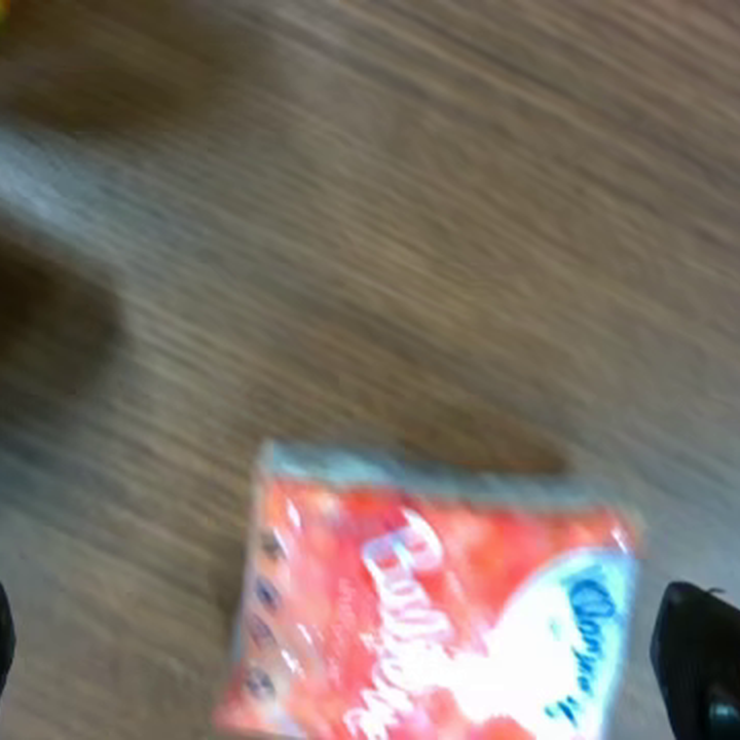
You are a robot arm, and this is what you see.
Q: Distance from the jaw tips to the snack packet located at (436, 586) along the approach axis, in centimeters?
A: 1.5 cm
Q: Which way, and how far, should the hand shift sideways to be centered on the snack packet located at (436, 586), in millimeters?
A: right by 18 mm
